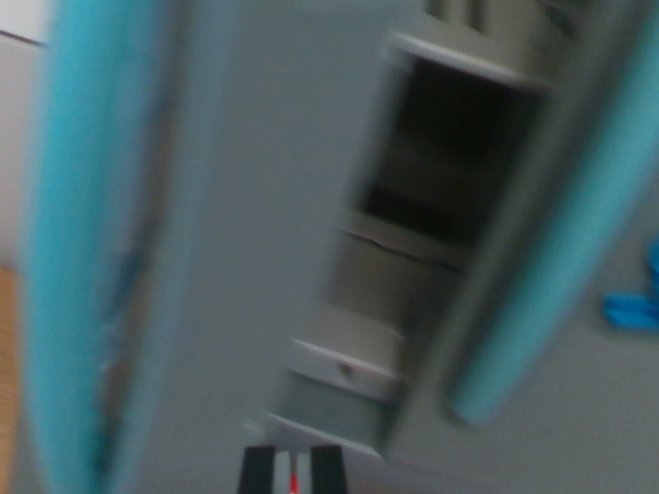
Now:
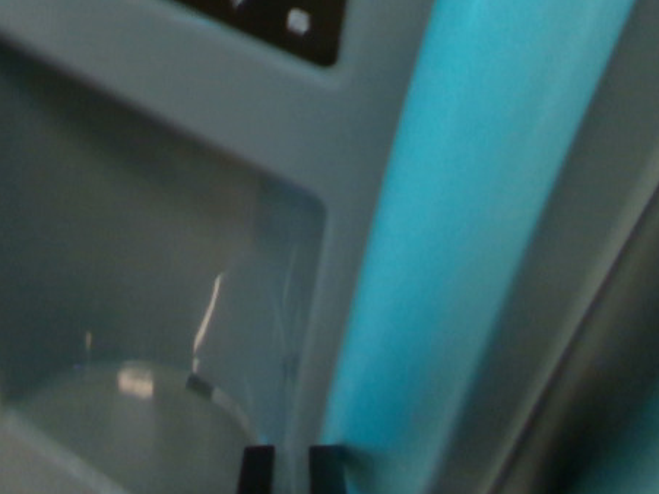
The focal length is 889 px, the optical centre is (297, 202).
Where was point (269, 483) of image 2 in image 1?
on the gripper
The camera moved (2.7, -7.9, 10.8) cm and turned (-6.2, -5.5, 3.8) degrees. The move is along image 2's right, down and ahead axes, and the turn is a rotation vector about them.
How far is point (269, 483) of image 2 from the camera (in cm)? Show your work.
Same point in image 1: it moves with the camera, so can't triangulate
Estimated depth ≈ 13.5 cm
